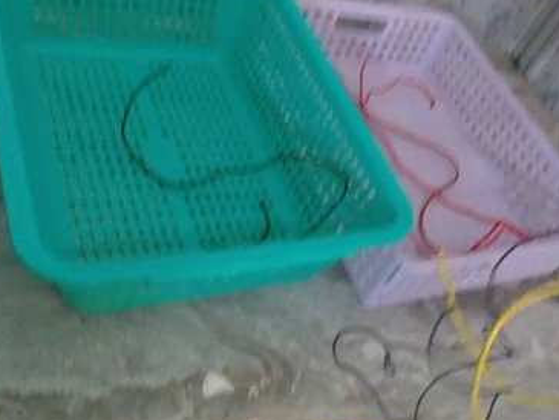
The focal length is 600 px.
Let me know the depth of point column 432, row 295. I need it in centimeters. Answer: That's 51.7 cm.
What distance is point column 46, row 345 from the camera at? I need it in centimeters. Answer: 40.1 cm or so.
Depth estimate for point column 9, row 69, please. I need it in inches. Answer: Maybe 19.3 in.
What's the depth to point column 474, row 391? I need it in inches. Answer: Depth: 18.8 in.
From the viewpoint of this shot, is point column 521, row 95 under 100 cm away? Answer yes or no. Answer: Yes
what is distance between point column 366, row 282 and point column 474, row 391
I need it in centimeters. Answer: About 12.7 cm apart.
